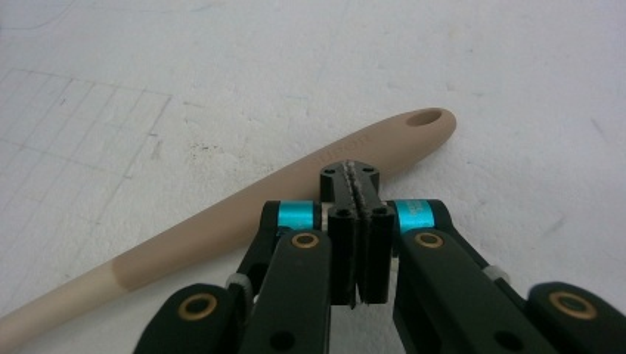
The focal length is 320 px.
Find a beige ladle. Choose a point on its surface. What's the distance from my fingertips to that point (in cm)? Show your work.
Where the fingertips would meet: pixel (338, 195), depth: about 11.2 cm
Beige ladle: pixel (244, 214), depth: about 9.9 cm
Ahead = object depth - fingertip depth = 9.9 - 11.2 = -1.3 cm
Right of the fingertips: about -3.0 cm
Down from the fingertips: about 0.5 cm
Distance = sqrt(ahead^2 + right^2 + down^2) = sqrt((-1.3)^2 + (-3.0)^2 + 0.5^2) = 3.3 cm
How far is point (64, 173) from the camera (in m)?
0.16
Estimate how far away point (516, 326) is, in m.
0.05
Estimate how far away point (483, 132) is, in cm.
12.2
